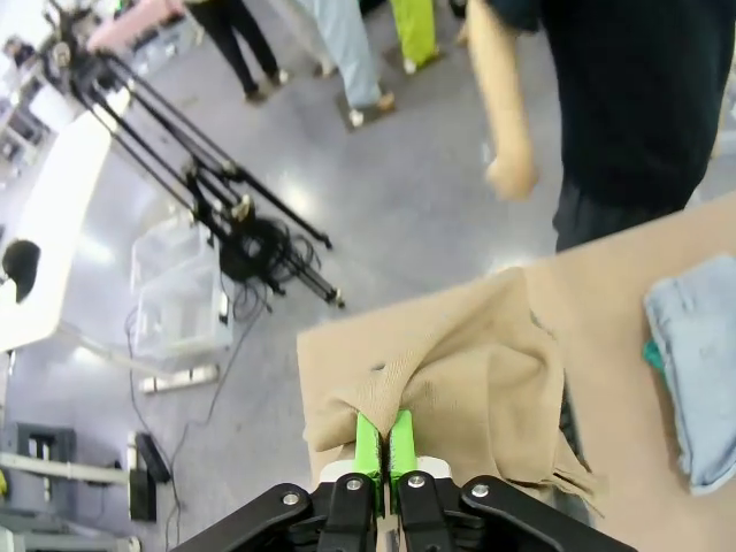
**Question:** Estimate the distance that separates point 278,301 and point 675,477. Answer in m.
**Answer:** roughly 1.604 m

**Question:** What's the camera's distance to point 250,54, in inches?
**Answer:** I'd say 106.7 in.

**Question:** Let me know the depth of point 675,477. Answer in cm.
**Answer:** 39.6 cm, roughly.

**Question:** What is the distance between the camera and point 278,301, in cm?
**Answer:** Close to 178.2 cm.

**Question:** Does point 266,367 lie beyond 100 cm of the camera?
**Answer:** yes

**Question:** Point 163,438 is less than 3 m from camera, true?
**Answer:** yes

